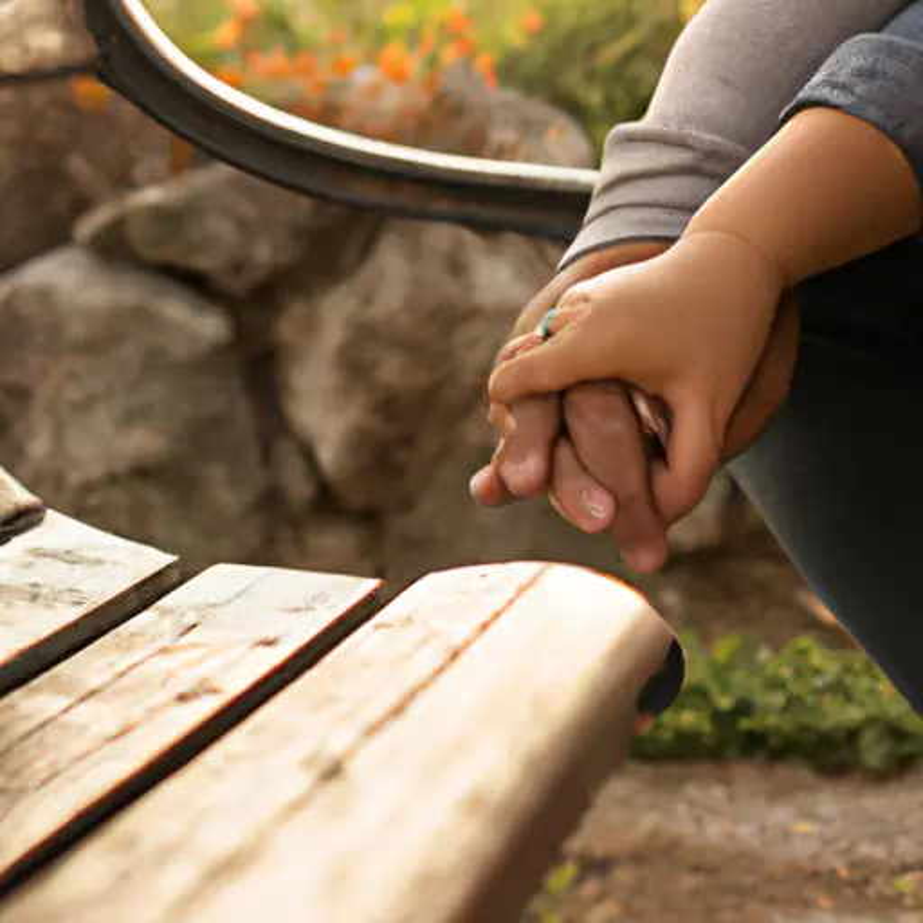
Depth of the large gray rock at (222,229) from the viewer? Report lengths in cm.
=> 220.3 centimeters
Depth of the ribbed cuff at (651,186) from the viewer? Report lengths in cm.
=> 80.0 centimeters
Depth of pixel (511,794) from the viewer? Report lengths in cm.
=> 56.4 centimeters
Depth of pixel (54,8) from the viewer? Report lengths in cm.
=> 95.4 centimeters
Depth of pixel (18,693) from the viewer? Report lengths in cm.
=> 66.2 centimeters
